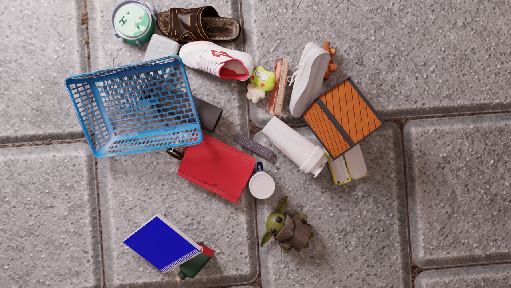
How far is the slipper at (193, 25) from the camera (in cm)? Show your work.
Edge pixels: (158, 26), (239, 23)
True span parallel to the image plane ≈ 25.6 cm
Span in pixels = √((239 − 158)² + (26 − 23)²) = 81 px
Focal length ≈ 370 px
Depth = focal length × true span ÷ span in pixels = 370 × 25.6 ÷ 81 = 116.9 cm
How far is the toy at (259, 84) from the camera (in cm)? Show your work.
Edge pixels: (270, 71), (253, 103)
True span parallel to the image plane ≈ 11.4 cm
Span in pixels = √((270 − 253)² + (103 − 71)²) = 36 px
Depth = focal length × true span ÷ span in pixels = 370 × 11.4 ÷ 36 = 117.2 cm
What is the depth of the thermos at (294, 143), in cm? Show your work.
Edge pixels: (264, 126), (323, 167)
True span parallel to the image plane ≈ 22.4 cm
Span in pixels = √((323 − 264)² + (167 − 126)²) = 72 px
Depth = focal length × true span ÷ span in pixels = 370 × 22.4 ÷ 72 = 115.1 cm
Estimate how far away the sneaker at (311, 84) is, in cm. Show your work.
Edge pixels: (324, 49), (290, 113)
True span parallel to the image plane ≈ 22.2 cm
Span in pixels = √((324 − 290)² + (113 − 49)²) = 72 px
Depth = focal length × true span ÷ span in pixels = 370 × 22.2 ÷ 72 = 114.1 cm
